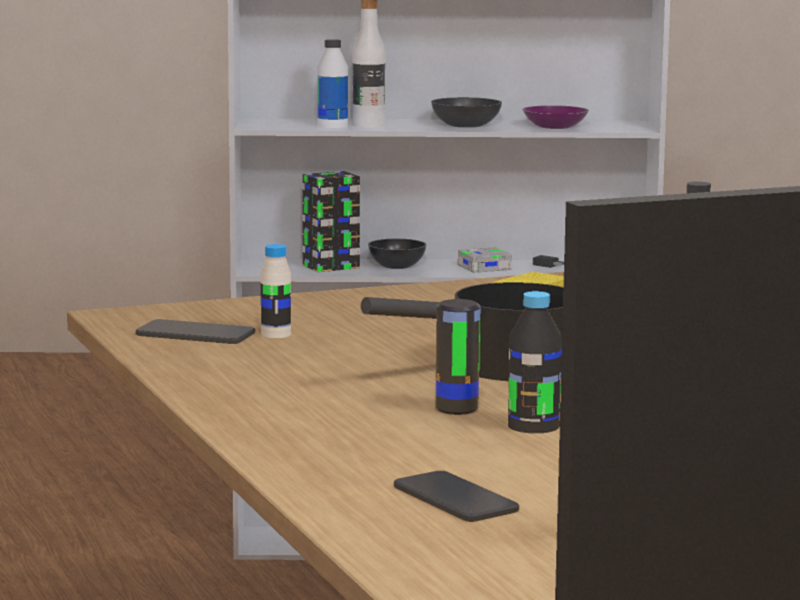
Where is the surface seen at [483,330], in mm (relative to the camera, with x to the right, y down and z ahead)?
(108, 39, 2616)

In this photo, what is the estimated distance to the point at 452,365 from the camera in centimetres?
244.8

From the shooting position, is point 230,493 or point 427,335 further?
point 230,493

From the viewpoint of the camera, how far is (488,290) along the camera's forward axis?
108.21 inches

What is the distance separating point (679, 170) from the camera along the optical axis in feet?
17.34

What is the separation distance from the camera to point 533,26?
379.4 cm

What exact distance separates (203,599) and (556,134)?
1.05 metres

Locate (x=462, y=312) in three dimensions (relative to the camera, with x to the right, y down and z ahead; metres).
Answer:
(0.075, 0.015, 2.433)

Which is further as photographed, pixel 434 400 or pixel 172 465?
pixel 172 465

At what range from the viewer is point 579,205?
55.46 inches

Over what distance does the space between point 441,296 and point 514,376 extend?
28.32 inches

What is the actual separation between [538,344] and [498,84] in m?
1.52

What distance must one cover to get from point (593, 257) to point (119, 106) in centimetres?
393.4

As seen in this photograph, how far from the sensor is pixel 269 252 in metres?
2.81

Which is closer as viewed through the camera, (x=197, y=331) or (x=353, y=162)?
(x=197, y=331)

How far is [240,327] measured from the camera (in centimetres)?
285.7

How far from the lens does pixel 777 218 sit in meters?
1.47

